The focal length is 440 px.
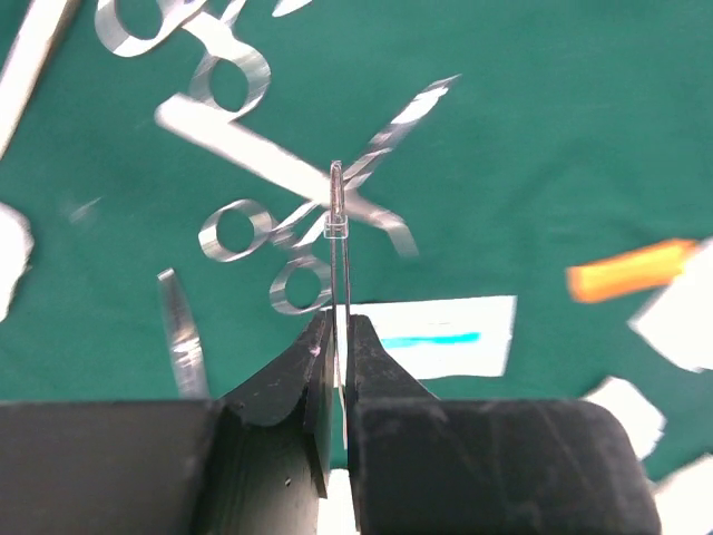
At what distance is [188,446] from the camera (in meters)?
0.034

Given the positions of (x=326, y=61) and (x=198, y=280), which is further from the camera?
(x=198, y=280)

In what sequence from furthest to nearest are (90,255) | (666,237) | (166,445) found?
1. (666,237)
2. (90,255)
3. (166,445)

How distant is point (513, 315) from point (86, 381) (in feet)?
0.719

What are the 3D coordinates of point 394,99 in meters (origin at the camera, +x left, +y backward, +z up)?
(-0.015, -0.186, 0.074)

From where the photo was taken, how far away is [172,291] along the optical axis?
204 mm

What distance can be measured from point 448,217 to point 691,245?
13.3 cm

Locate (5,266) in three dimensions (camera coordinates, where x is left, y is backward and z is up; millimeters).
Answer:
(153, -186, 3)

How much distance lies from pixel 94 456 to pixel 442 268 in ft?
0.639

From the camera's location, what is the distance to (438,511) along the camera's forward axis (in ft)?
0.094

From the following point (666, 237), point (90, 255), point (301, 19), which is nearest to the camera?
point (301, 19)

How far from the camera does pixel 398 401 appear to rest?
0.034 metres

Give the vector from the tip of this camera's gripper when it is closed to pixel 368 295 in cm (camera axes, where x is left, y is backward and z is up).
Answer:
(-1.0, -6.6, 0.5)

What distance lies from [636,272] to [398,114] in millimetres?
151

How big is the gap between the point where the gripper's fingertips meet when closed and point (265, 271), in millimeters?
70

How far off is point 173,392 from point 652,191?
0.857 ft

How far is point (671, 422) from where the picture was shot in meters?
0.268

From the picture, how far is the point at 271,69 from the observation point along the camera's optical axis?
0.579 ft

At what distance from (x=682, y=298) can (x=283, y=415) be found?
0.250 m

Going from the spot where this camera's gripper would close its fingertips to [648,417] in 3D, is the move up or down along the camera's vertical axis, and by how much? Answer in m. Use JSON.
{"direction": "down", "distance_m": 0.071}

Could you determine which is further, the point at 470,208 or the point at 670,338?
the point at 670,338

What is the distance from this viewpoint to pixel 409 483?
29 millimetres

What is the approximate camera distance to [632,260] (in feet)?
0.738

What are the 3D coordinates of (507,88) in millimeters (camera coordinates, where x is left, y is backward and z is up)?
(-65, -189, 81)

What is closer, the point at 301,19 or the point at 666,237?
the point at 301,19

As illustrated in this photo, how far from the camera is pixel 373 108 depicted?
18.6cm

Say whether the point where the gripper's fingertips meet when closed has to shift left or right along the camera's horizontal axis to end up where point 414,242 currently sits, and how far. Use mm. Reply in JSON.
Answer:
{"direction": "right", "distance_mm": 32}
